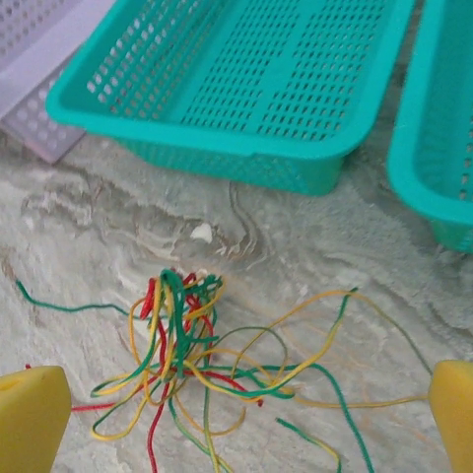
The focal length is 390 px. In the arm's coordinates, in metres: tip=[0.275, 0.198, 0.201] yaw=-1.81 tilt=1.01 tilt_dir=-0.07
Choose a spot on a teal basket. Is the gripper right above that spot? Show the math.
Teal basket: pixel (258, 93)
Where the gripper would land: (326, 434)
Offset right in the image: about -0.028 m
Offset up in the image: about 0.315 m
Image right, in the arm's axes = (cos(yaw), sin(yaw)) = (cos(-1.81), sin(-1.81)) = (-0.237, -0.972)
Image up, in the arm's axes = (-sin(yaw), cos(yaw)) = (0.972, -0.237)
Move = offset right * image right + offset up * image up = -0.028 * (-0.237, -0.972) + 0.315 * (0.972, -0.237) = (0.313, -0.047) m
Target = tip + move = (0.275, 0.198) + (0.313, -0.047) = (0.588, 0.151) m
Distance to move = sqrt(0.313^2 + (-0.047)^2) = 0.317 m
Lined up (within 0.02 m)? 0.317 >= 0.02, so no
